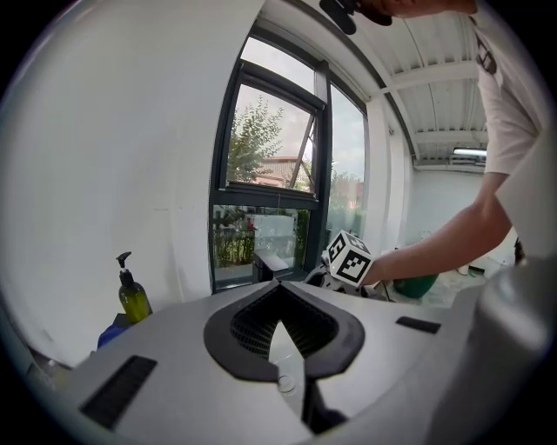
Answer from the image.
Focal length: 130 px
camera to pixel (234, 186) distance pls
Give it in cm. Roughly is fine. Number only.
63
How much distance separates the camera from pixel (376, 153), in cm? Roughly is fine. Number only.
119
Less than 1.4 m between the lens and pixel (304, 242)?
Yes.
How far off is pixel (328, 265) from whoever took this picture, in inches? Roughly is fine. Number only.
11
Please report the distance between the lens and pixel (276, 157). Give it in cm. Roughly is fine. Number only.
81
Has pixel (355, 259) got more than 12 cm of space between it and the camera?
Yes.
